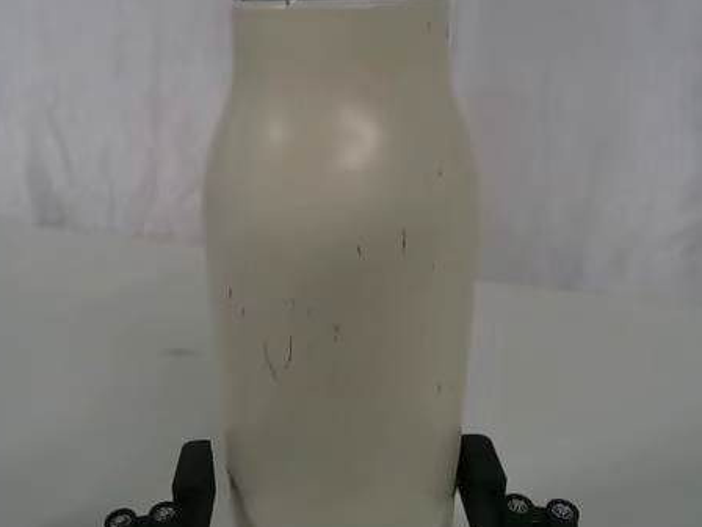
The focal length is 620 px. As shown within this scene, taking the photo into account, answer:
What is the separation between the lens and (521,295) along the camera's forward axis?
1.583 feet

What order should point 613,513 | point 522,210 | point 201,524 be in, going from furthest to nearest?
point 522,210 → point 613,513 → point 201,524

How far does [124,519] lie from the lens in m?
0.143

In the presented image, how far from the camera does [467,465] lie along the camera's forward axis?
0.159 metres

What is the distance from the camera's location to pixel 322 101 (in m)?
0.113

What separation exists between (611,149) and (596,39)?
8.1 cm

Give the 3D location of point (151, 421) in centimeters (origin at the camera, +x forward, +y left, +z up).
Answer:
(33.4, 11.0, -8.7)

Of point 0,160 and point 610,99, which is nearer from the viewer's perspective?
point 610,99

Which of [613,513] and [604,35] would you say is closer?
[613,513]

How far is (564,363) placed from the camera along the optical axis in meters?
0.389

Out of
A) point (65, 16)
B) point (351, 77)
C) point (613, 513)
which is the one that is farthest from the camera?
point (65, 16)

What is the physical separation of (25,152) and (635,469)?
654 mm

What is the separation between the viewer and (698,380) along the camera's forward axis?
0.370 metres

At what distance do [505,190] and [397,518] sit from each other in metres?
0.399

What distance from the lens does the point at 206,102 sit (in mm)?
571

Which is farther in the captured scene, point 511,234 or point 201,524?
point 511,234

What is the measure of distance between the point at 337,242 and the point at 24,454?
27.3 cm

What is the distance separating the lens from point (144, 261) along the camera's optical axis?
0.559m

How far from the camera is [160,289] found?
1.631ft

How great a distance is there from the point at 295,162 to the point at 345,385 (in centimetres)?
4.7

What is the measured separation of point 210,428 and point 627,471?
0.683 feet

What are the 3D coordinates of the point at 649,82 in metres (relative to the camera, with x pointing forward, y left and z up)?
(0.449, -0.212, 0.129)

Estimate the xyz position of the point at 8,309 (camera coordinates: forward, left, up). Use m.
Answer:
(0.465, 0.267, -0.036)
